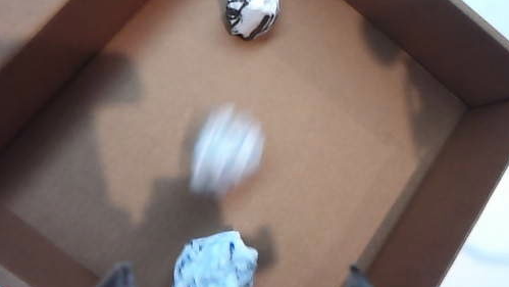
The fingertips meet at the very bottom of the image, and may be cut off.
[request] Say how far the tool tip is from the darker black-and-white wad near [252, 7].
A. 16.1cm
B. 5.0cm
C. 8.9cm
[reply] A. 16.1cm
